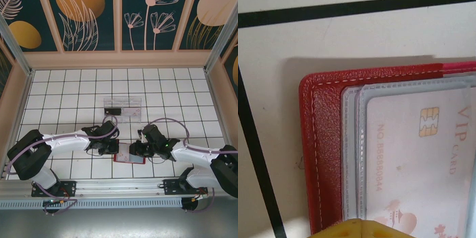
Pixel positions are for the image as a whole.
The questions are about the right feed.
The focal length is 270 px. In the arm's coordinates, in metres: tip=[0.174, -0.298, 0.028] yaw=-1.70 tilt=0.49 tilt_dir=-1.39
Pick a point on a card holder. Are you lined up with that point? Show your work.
Card holder: pixel (320, 154)
Going straight down, the gripper lands at: (347, 217)
Offset right in the picture ≈ -0.009 m
Offset up in the picture ≈ 0.027 m
Picture right, in the arm's axes = (cos(yaw), sin(yaw)) = (cos(-1.70), sin(-1.70)) = (-0.129, -0.992)
Picture up, in the arm's axes = (-sin(yaw), cos(yaw)) = (0.992, -0.129)
Move = offset right × picture right + offset up × picture up = -0.009 × (-0.129, -0.992) + 0.027 × (0.992, -0.129) = (0.028, 0.005) m
Goal = tip + move = (0.174, -0.298) + (0.028, 0.005) = (0.202, -0.293) m
Distance to move = √(0.028² + 0.005²) = 0.028 m
Lined up (within 0.02 m)? 0.028 ≥ 0.02, so no
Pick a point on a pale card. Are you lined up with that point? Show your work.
Pale card: pixel (419, 168)
Going straight down, the gripper lands at: (347, 217)
Offset right in the picture ≈ 0.030 m
Offset up in the picture ≈ 0.016 m
Picture right, in the arm's axes = (cos(yaw), sin(yaw)) = (cos(-1.70), sin(-1.70)) = (-0.129, -0.992)
Picture up, in the arm's axes = (-sin(yaw), cos(yaw)) = (0.992, -0.129)
Move = offset right × picture right + offset up × picture up = 0.030 × (-0.129, -0.992) + 0.016 × (0.992, -0.129) = (0.012, -0.032) m
Goal = tip + move = (0.174, -0.298) + (0.012, -0.032) = (0.186, -0.330) m
Distance to move = √(0.012² + (-0.032)²) = 0.034 m
Lined up (within 0.02 m)? 0.034 ≥ 0.02, so no
